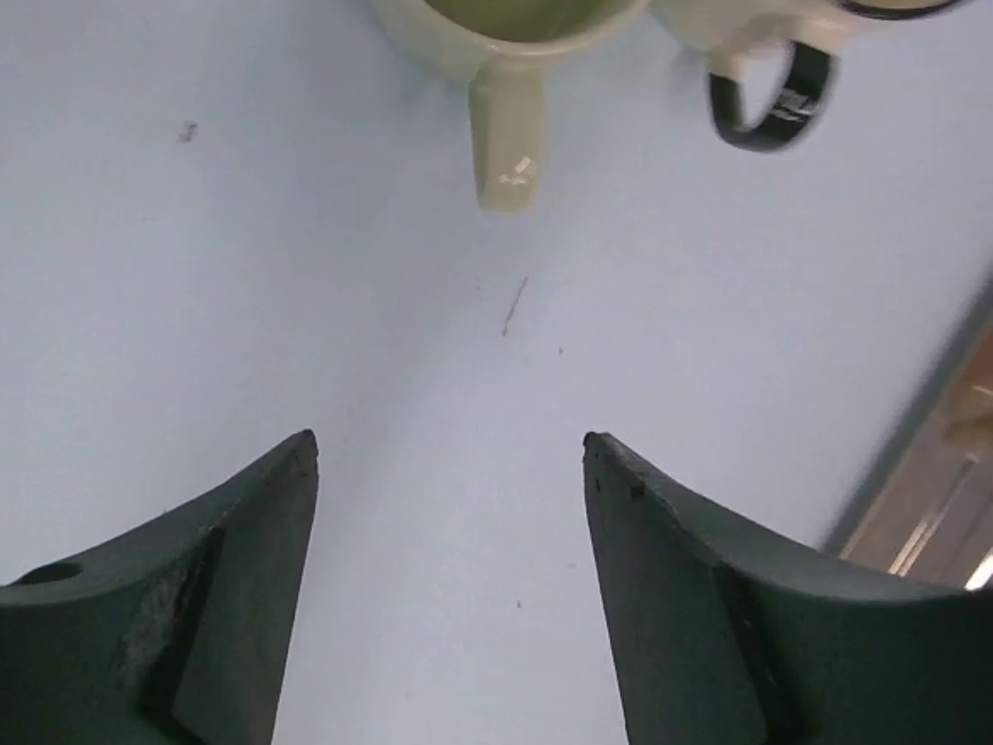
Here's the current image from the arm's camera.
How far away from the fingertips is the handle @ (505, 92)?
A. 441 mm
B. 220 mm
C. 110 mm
C
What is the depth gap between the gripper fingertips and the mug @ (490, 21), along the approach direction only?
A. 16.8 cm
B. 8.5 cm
A
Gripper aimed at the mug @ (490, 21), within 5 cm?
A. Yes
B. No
A
